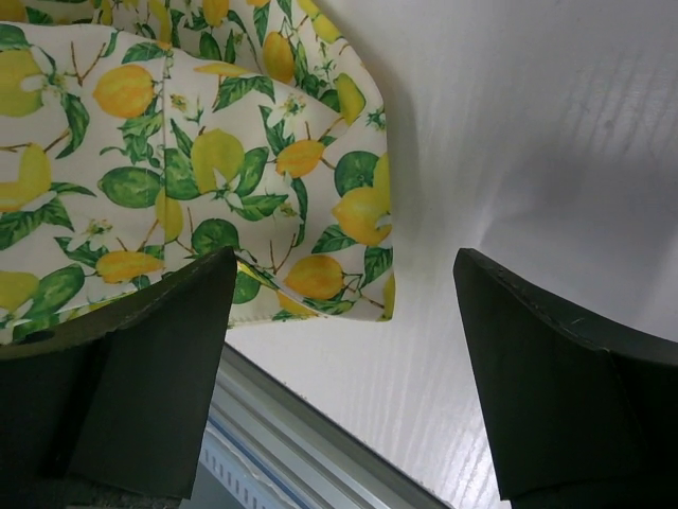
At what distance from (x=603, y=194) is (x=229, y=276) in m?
0.127

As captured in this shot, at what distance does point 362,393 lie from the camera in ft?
0.738

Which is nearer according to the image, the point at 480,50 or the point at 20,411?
the point at 20,411

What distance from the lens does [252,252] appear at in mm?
193

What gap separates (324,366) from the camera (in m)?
0.240

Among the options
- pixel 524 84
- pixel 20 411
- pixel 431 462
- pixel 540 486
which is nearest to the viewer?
pixel 20 411

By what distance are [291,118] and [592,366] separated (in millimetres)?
146

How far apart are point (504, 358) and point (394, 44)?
13.1cm

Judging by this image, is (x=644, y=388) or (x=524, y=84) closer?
(x=644, y=388)

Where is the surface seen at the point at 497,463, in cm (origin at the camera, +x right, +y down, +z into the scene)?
(4.5, 6.3, 11.8)

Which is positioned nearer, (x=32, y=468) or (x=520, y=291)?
(x=32, y=468)

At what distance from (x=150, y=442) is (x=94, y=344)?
3.2cm

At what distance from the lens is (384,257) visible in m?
0.180

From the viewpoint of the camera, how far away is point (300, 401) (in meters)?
0.260

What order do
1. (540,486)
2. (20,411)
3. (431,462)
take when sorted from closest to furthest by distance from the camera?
(20,411) < (540,486) < (431,462)

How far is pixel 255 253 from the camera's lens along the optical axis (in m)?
0.192

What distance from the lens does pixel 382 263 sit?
18.0 cm

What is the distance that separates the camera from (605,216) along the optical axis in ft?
0.458

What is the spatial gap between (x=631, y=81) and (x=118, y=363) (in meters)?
0.158

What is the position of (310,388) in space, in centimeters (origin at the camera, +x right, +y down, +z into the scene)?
(-1.5, 8.6, 25.1)

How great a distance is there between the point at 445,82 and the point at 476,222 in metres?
0.055

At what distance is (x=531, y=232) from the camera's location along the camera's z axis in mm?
155

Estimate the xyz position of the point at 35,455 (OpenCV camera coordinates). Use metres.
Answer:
(-0.045, 0.032, 0.063)
